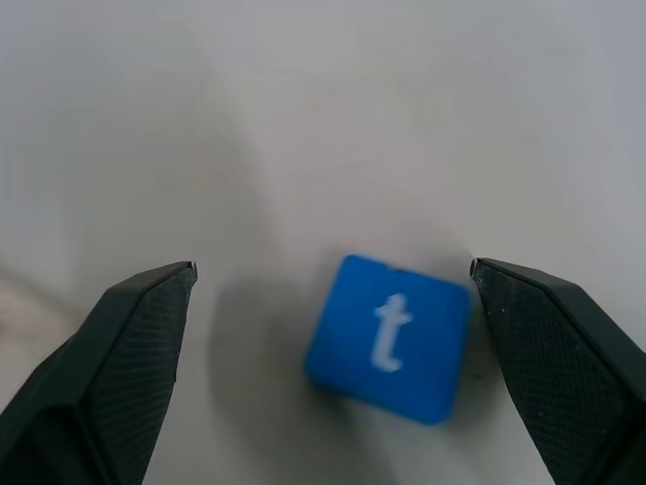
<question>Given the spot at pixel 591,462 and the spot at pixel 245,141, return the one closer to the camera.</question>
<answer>the spot at pixel 591,462</answer>
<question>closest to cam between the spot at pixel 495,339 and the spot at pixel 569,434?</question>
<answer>the spot at pixel 569,434</answer>
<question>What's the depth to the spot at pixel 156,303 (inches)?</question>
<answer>about 3.0 in</answer>
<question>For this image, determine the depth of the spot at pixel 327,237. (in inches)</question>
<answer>about 4.4 in</answer>
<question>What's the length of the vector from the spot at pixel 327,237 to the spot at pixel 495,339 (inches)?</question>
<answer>about 1.9 in</answer>
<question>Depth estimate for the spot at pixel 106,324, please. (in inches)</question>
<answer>about 2.5 in</answer>
